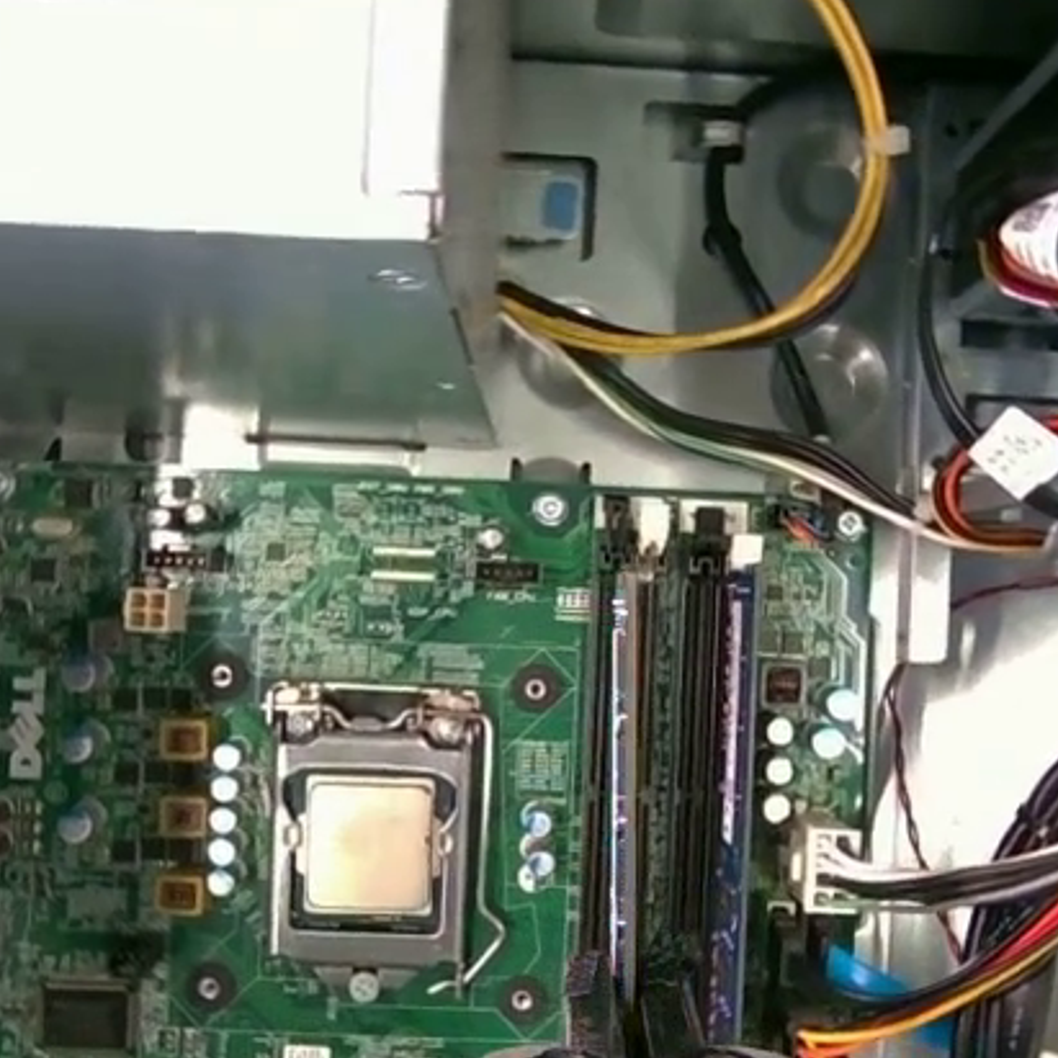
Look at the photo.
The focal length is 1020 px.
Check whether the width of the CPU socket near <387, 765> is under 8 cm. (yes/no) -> yes
